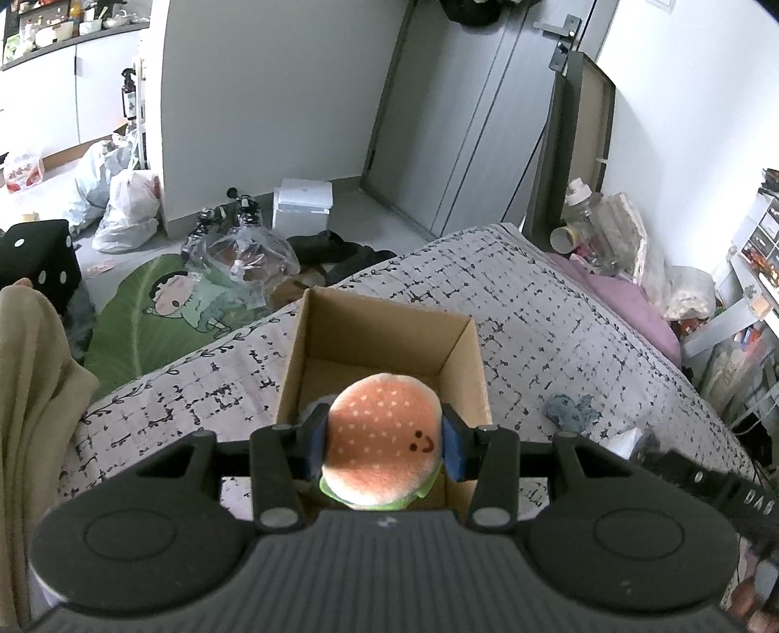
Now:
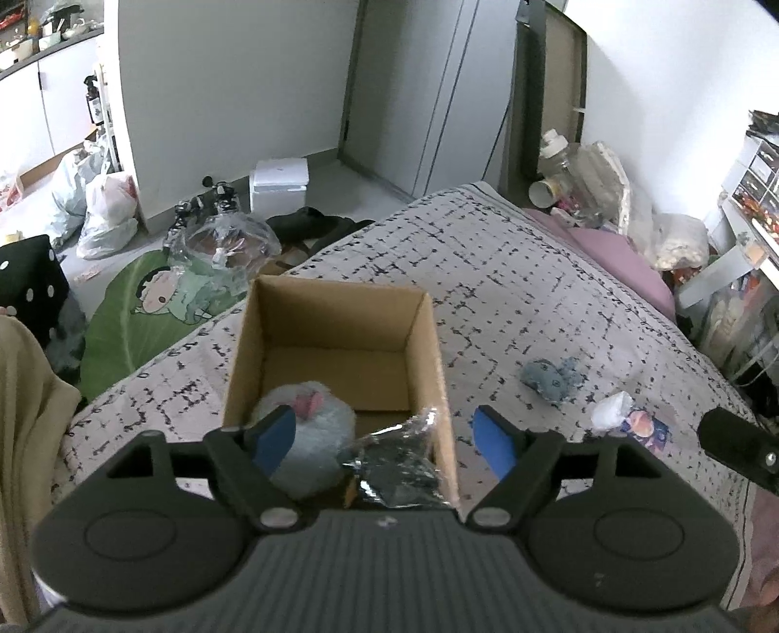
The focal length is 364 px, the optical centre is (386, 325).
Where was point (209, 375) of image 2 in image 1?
[244, 380]
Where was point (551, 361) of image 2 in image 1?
[570, 397]
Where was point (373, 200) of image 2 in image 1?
[393, 232]
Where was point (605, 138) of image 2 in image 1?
[626, 189]
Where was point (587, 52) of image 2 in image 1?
[614, 105]
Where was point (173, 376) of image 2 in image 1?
[206, 377]
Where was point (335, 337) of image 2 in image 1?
[375, 356]
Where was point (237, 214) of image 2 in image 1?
[260, 229]
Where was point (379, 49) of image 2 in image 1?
[412, 83]
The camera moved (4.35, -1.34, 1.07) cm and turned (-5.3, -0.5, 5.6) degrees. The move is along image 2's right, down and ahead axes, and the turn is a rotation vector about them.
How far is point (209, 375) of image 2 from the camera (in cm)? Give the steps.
Same point in image 1: (244, 380)
Lens distortion: too large to triangulate
Depth ≈ 32.5 cm
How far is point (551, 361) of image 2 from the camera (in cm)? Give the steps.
Same point in image 1: (570, 397)
Lens distortion: too large to triangulate
Depth ≈ 40.5 cm
